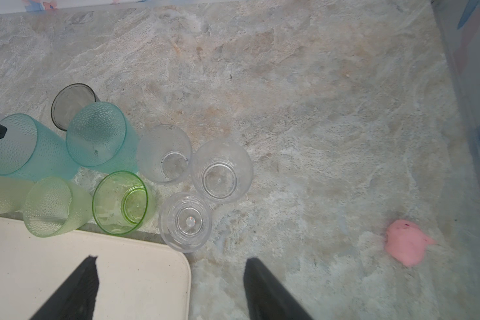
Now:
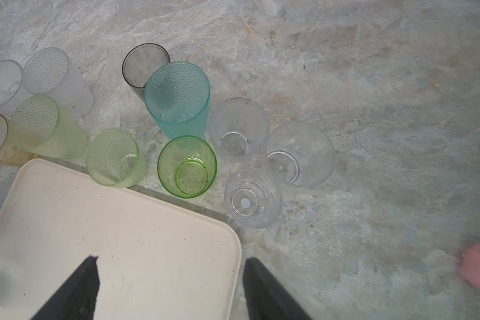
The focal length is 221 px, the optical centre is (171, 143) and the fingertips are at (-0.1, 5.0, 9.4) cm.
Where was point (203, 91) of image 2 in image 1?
[121, 126]
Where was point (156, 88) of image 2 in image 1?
[79, 131]
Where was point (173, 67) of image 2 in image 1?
[94, 108]
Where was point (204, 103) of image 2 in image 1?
[122, 139]
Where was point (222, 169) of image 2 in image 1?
[167, 192]
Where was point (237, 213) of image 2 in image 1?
[184, 233]
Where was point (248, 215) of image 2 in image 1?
[194, 233]
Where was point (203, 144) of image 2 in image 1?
[134, 176]
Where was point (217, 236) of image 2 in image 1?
[169, 260]
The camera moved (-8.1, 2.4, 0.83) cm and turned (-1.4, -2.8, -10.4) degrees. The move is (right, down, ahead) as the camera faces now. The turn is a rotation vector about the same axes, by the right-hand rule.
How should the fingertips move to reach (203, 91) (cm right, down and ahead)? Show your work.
In image 1: (121, 126)
Lens distortion: small
With the camera's turn undone = (121, 126) rotated by (1.4, 2.8, 10.4) degrees = (136, 113)
Shift in x = 136 − 203 = -67 px
Pixels from centre = 136 − 171 = -35 px
Depth = (focal length × move right − pixels from centre × move ahead) / shift = (221 × (-8.1) − (-35) × 0.83) / (-67) = (-1790.1 − (-29.05)) / (-67) = -1761.05 / (-67) = 26.3 cm
Right of the camera ≈ 3.8 cm
Down from the camera ≈ -5.9 cm
Offset = (right, down, depth) − fingertips = (3.8, -5.9, 26.3) − (-0.1, 5.0, 9.4) = (3.9, -10.9, 16.9) cm
Would closing now pinch that exact spot? no
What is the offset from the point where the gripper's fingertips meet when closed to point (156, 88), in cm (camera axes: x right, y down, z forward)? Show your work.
In image 1: (79, 131)
Lens distortion: small
With the camera's turn undone = (79, 131) rotated by (1.4, 2.8, 10.4) degrees = (95, 111)
Shift in x = 95 − 156 = -61 px
Pixels from centre = 95 − 171 = -76 px
Depth = (focal length × move right − pixels from centre × move ahead) / shift = (221 × (-8.1) − (-76) × 0.83) / (-61) = (-1790.1 − (-63.08)) / (-61) = -1727.02 / (-61) = 28.3 cm
Right of the camera ≈ -2.0 cm
Down from the camera ≈ -6.6 cm
Offset = (right, down, depth) − fingertips = (-2.0, -6.6, 28.3) − (-0.1, 5.0, 9.4) = (-1.9, -11.6, 18.9) cm
Would closing now pinch that exact spot? no
